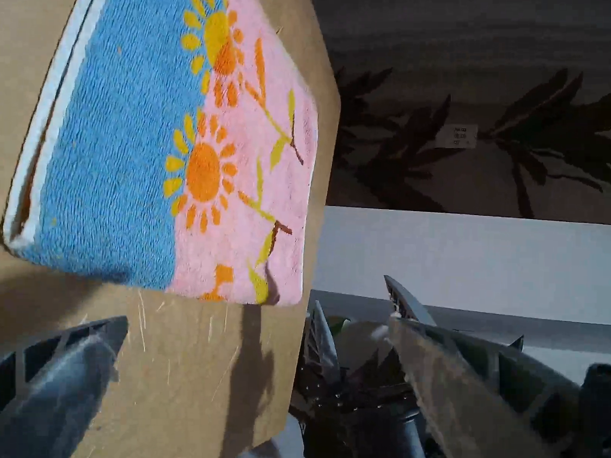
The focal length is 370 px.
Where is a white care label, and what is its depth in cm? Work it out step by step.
Location: (454, 135)
Edges: (436, 135), (476, 136)
Apparent size = √((476 - 436)² + (136 - 135)²) = 40 px
Actual size ≈ 12.6 cm
Depth = focal length · actual size / apparent size = 370 · 12.6 / 40 = 116.5 cm
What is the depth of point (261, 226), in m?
0.380
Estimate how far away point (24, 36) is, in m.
0.150
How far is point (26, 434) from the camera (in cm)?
6.5
